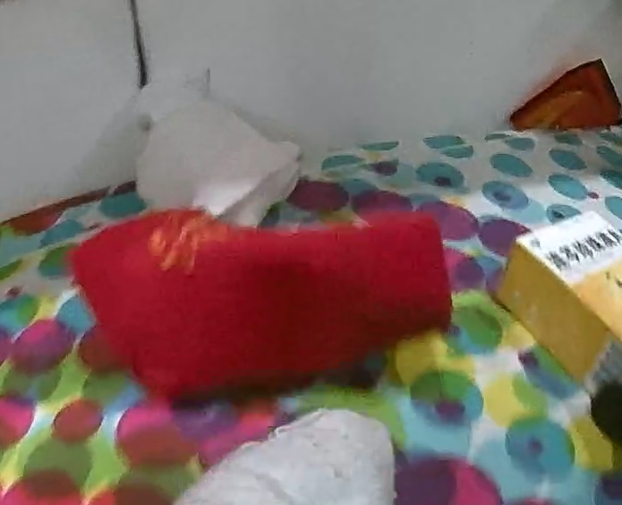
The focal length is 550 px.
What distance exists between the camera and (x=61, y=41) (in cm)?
21.7

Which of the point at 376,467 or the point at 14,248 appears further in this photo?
the point at 14,248

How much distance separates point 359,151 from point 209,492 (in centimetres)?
22.9

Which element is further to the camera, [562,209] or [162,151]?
[562,209]

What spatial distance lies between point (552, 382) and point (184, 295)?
127 millimetres

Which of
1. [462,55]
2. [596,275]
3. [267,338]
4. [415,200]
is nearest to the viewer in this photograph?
[267,338]

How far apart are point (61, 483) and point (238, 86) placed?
0.198 metres

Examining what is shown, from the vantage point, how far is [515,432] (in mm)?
161

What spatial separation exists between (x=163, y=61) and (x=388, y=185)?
122 millimetres

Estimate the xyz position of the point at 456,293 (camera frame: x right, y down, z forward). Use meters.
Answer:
(0.057, 0.014, 0.210)

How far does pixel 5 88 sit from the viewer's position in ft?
0.714

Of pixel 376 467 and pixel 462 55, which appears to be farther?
pixel 462 55

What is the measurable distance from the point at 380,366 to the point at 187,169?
106 mm

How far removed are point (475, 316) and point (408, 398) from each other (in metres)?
0.048

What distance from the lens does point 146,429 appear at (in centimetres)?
16.1

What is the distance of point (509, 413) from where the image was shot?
0.546 ft

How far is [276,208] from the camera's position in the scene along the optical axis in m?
0.252

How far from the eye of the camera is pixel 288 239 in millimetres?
148

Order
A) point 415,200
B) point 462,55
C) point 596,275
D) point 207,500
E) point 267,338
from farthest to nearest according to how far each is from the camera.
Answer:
1. point 462,55
2. point 415,200
3. point 596,275
4. point 267,338
5. point 207,500

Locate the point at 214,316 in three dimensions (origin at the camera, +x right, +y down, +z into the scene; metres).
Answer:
(-0.027, 0.018, 0.151)

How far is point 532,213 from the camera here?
0.838 ft

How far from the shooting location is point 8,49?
208mm

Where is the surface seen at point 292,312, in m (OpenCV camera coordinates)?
(-0.005, 0.017, 0.152)
